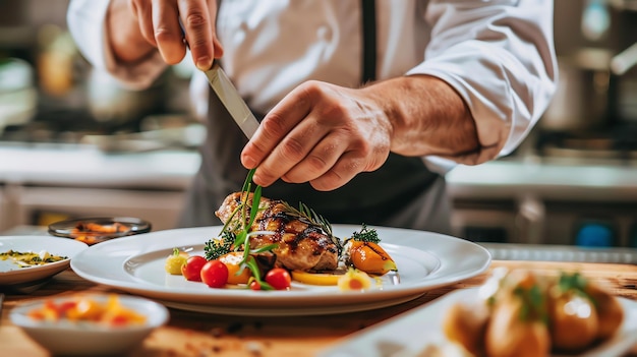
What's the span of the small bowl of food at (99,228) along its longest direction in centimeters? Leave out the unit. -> 8.8
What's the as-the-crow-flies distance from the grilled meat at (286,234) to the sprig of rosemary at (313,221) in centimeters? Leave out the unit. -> 4.7
